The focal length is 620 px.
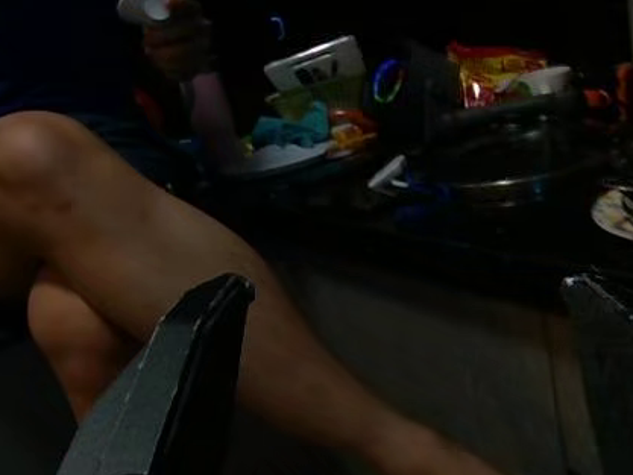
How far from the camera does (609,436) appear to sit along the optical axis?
3.53 inches

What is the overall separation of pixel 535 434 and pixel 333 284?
12.86 inches

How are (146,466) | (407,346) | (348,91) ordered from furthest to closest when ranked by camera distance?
1. (348,91)
2. (407,346)
3. (146,466)

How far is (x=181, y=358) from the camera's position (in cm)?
8.1

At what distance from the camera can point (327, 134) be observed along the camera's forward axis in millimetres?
1165

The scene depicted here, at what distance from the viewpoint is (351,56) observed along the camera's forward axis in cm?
117.0

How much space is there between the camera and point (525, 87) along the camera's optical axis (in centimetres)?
89.2

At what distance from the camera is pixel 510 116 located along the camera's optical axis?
782 mm

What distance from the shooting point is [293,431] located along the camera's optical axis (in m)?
0.53

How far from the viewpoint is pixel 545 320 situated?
518 millimetres

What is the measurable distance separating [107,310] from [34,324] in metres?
0.09

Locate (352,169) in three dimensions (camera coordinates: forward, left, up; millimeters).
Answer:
(937, -56, 105)

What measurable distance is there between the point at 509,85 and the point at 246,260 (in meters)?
0.58

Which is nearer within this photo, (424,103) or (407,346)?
(407,346)

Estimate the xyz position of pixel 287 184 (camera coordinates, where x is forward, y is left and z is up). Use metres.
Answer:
(0.964, 0.044, 0.084)

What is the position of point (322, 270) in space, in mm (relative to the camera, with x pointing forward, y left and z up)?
(833, -9, -44)

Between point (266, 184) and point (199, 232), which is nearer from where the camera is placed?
point (199, 232)

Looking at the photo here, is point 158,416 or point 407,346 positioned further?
point 407,346

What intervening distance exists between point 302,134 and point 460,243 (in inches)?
24.44

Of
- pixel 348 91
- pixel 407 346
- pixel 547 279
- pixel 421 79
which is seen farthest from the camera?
pixel 348 91

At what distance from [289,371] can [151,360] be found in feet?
1.47

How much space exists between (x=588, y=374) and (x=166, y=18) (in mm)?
769

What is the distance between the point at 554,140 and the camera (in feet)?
2.47
